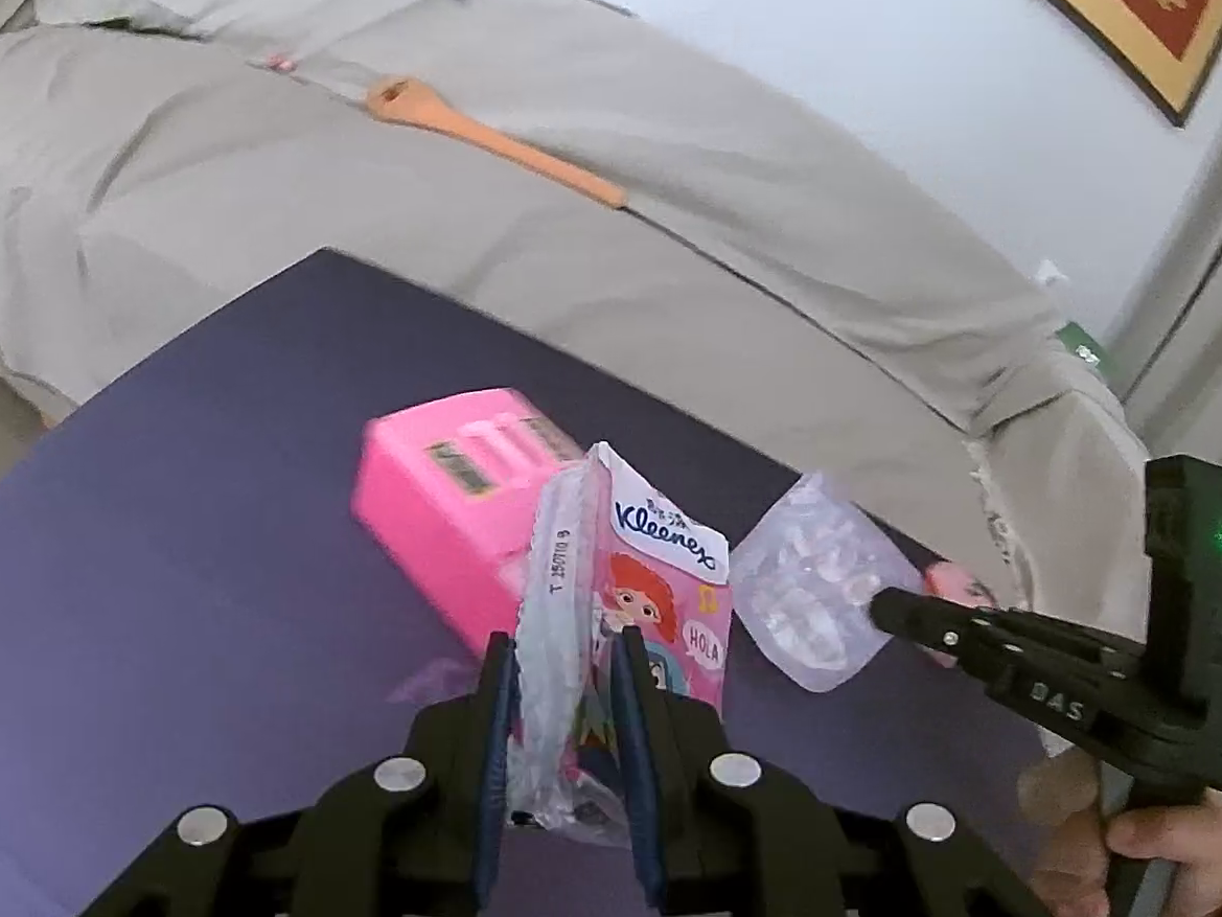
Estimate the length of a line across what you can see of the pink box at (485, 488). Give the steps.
Real size ≈ 8.2 cm
Endpoints: (396, 565), (556, 427)
Size in the image = sqrt((556 - 396)^2 + (565 - 427)^2) = 211 px
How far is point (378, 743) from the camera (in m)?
0.183
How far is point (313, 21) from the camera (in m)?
0.829
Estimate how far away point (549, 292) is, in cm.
55.0
